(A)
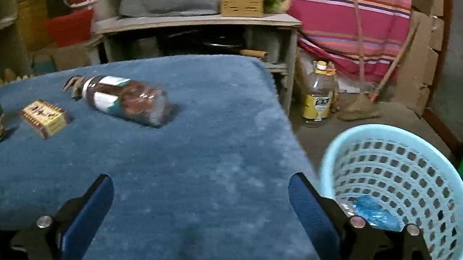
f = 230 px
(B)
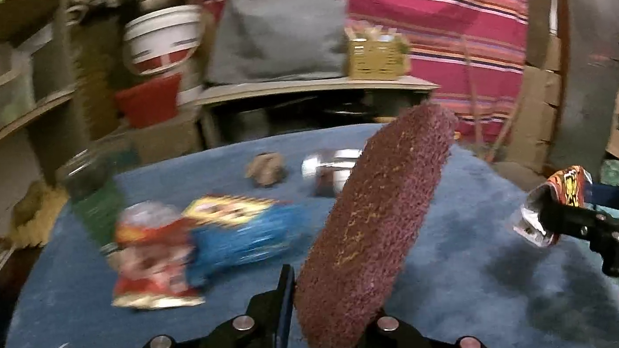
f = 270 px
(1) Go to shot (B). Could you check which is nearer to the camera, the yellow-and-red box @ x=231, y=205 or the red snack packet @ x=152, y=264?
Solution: The red snack packet.
